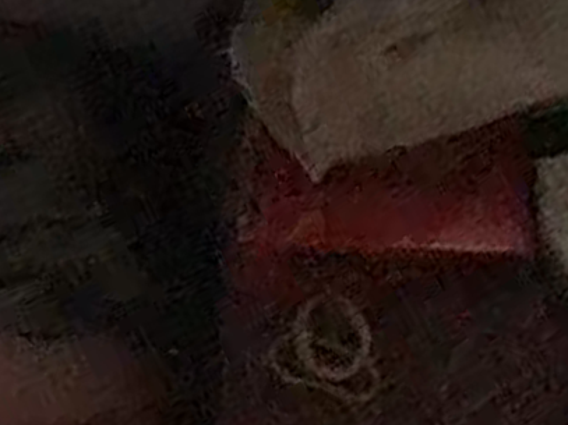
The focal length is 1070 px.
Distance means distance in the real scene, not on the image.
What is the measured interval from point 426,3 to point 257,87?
0.388 ft

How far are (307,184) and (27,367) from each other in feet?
0.72

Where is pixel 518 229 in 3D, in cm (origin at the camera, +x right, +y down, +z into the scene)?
(15.1, 1.1, 67.8)

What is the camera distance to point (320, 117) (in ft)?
2.27

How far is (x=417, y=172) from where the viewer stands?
2.255 feet

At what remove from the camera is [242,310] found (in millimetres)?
675

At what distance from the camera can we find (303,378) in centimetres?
65.4

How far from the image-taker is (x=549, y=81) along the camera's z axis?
65.4 centimetres

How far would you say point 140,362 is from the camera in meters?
0.69

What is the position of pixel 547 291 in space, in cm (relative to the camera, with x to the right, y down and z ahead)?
(17.0, 5.1, 67.6)

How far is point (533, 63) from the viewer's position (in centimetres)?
65.8

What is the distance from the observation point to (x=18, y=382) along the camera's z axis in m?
0.71

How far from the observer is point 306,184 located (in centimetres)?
69.3

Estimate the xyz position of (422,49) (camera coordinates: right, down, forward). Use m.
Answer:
(0.088, -0.103, 0.679)
